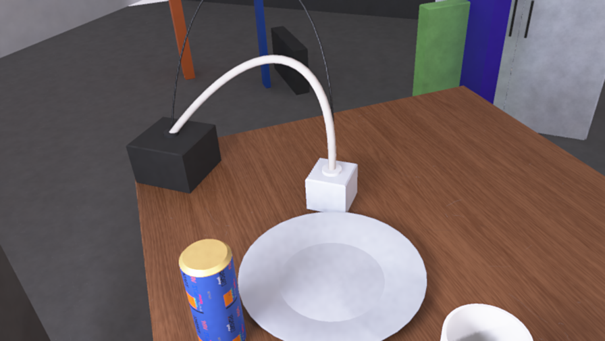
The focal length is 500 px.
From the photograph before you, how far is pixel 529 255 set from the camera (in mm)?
657

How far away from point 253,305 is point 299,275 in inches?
3.18

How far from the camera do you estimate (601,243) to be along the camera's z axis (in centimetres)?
66.9

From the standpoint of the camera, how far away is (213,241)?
0.51m

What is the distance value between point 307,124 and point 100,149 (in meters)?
1.66

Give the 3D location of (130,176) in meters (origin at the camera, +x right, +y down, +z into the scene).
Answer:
(-0.741, 0.025, 2.133)

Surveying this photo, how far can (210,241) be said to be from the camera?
51.2 cm

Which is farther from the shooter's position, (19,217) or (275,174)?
(19,217)

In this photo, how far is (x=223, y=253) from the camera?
49.6 centimetres

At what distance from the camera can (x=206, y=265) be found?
0.48 m

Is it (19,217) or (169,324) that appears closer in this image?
(169,324)

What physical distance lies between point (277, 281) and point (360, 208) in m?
0.19

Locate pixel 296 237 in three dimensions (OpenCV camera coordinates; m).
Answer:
(-0.009, 0.093, 0.695)

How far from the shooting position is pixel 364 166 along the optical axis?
0.85 m

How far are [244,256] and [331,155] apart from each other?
7.51 inches

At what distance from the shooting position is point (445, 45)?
5.779ft

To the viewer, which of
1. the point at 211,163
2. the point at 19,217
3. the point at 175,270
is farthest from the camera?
the point at 19,217
